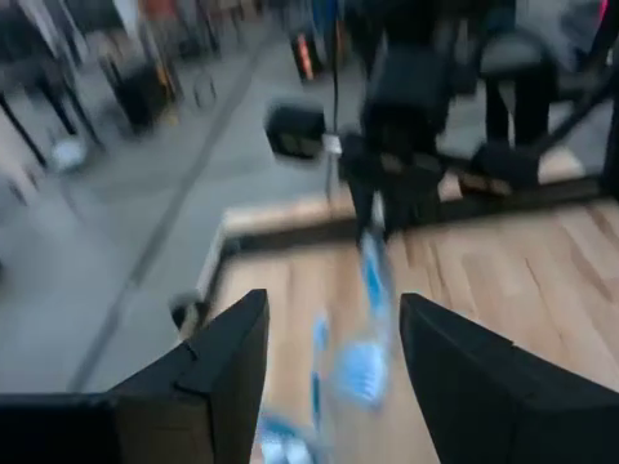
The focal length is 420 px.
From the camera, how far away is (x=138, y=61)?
178.70 inches

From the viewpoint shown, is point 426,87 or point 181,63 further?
point 181,63

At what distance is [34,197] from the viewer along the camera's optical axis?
3.81 m

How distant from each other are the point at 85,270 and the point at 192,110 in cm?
254.0

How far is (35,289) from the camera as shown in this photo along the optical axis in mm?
2599

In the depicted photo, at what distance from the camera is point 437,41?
0.928 ft

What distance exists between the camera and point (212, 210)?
9.190ft

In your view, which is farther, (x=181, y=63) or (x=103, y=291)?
(x=181, y=63)

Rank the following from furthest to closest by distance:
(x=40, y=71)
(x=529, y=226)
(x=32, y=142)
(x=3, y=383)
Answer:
1. (x=32, y=142)
2. (x=40, y=71)
3. (x=3, y=383)
4. (x=529, y=226)

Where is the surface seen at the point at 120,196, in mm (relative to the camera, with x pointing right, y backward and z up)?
(-1545, -3357, 290)

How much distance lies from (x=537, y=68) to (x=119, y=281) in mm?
2307

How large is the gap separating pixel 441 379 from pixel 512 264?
66.2 cm

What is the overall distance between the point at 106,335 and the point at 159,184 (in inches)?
61.39

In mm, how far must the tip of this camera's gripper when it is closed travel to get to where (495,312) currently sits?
574

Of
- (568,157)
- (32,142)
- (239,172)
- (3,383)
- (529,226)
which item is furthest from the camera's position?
(32,142)

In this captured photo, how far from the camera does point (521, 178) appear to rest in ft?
0.91

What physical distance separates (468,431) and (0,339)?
2897mm

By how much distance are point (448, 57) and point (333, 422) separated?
1.502ft

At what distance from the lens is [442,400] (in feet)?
0.27

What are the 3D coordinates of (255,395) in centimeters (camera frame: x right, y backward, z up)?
(-1.2, -9.0, -3.5)

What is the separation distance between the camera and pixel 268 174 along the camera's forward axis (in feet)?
9.83

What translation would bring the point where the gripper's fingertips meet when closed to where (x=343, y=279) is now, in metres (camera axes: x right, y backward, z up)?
(0.053, -0.634, -0.063)

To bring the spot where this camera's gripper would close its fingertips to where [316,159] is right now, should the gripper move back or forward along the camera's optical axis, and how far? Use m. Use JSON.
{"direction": "forward", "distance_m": 0.218}

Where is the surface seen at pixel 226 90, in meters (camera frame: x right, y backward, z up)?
(-0.972, -4.842, 1.644)

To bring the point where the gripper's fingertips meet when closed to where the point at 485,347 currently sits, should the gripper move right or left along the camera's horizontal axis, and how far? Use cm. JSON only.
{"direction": "right", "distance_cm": 2.5}

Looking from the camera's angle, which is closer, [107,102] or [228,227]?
[228,227]

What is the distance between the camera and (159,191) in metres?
3.24
